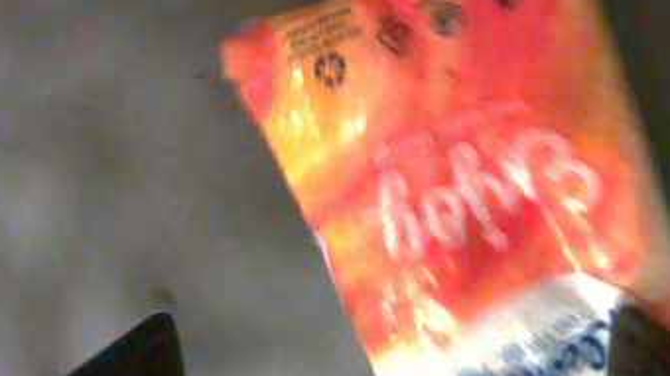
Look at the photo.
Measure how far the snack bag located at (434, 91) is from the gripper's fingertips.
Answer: 0.040 m
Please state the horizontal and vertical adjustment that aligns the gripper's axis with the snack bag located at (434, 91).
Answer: right: 0.005 m / up: 0.039 m
